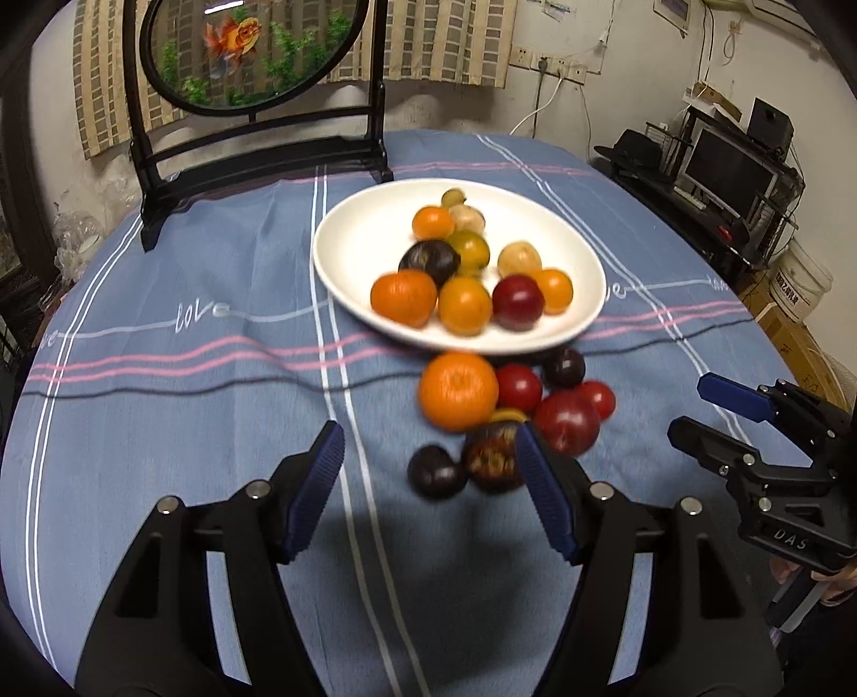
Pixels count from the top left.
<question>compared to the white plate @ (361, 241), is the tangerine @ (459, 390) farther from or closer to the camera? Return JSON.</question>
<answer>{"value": "closer"}</answer>
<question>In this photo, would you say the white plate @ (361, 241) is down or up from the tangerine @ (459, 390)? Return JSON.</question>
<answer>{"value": "up"}</answer>
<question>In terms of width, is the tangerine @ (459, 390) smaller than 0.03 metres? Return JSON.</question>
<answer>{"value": false}</answer>
